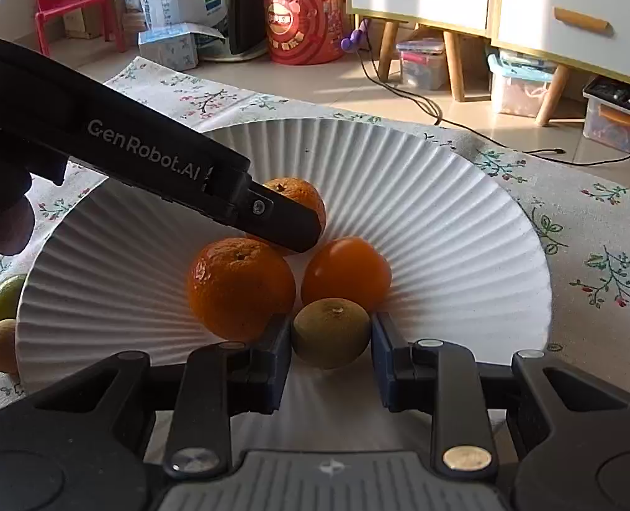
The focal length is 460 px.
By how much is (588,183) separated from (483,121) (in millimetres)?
817

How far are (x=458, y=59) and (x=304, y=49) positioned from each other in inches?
18.59

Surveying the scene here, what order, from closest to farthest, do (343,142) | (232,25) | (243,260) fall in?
(243,260) < (343,142) < (232,25)

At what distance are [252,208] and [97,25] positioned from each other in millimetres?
2203

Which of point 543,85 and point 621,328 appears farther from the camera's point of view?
point 543,85

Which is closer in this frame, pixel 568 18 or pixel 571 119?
pixel 568 18

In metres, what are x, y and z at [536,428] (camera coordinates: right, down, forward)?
(0.036, 0.029, 0.066)

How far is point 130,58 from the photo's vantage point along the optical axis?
59.56 inches

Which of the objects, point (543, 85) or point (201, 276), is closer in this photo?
point (201, 276)

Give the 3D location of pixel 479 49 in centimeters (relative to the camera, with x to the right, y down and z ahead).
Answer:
(40.7, -50.4, 101.0)

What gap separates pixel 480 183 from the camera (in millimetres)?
198

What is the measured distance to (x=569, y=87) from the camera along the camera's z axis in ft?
2.965

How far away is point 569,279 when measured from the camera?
0.201 metres

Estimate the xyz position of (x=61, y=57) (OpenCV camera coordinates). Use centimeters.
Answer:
(-112.2, -84.2, 167.0)

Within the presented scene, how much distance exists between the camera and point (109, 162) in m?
0.098

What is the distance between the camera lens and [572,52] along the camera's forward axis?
791mm

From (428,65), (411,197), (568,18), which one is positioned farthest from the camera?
(428,65)

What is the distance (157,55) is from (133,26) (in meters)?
0.417

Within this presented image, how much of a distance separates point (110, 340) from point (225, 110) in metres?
0.240

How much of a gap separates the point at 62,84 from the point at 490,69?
46.83 inches

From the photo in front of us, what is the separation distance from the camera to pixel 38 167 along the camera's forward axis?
10.1cm

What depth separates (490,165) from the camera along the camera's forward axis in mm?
273

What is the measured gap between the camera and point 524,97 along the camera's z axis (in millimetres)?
967
